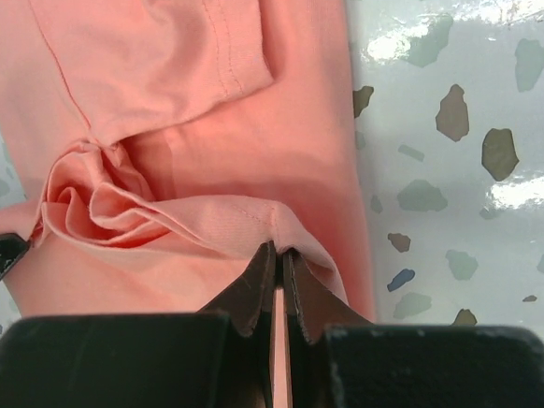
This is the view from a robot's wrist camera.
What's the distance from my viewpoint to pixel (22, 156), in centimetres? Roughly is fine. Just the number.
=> 24
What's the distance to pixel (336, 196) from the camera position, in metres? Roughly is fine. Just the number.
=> 0.16
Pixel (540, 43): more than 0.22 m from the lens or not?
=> No.
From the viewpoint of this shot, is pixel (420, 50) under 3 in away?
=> No.
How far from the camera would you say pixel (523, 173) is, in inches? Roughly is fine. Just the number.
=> 5
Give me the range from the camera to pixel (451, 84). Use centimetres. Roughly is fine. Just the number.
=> 14
